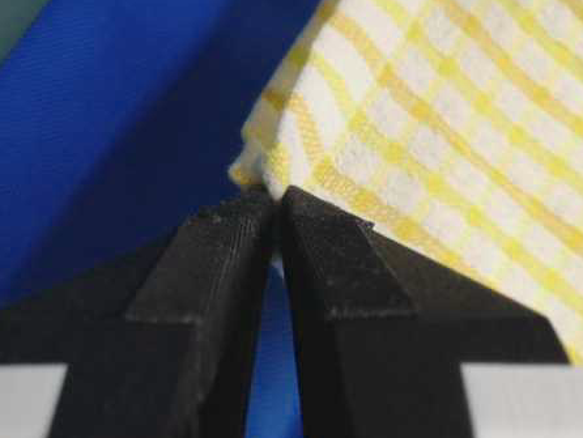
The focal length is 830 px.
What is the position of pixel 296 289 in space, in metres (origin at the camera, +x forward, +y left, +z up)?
(0.134, -0.001, -0.011)

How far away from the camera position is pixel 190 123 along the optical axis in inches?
8.96

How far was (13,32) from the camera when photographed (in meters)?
0.231

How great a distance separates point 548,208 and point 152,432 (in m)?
0.166

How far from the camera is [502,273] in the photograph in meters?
0.210

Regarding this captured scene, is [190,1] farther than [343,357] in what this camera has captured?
Yes

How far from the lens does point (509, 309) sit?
94 millimetres

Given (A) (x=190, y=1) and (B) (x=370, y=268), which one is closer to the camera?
(B) (x=370, y=268)

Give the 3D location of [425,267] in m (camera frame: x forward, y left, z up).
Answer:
(0.112, -0.018, -0.006)

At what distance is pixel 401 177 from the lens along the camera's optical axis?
0.206 meters

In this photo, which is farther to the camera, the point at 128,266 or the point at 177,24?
the point at 177,24

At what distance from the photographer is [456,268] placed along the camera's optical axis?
206 millimetres

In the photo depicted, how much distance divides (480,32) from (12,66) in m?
0.131

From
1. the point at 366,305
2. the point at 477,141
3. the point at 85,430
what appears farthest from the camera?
the point at 477,141

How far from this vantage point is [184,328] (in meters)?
0.091

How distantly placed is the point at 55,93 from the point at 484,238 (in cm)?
12.4

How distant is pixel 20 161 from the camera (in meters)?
0.225

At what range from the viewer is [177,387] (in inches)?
3.21

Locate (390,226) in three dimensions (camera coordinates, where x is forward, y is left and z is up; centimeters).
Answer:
(20.3, -2.4, -0.2)

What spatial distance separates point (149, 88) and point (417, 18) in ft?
0.250

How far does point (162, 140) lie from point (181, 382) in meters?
0.149

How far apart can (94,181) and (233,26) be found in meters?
0.060

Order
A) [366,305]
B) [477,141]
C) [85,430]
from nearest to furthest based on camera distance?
[85,430], [366,305], [477,141]
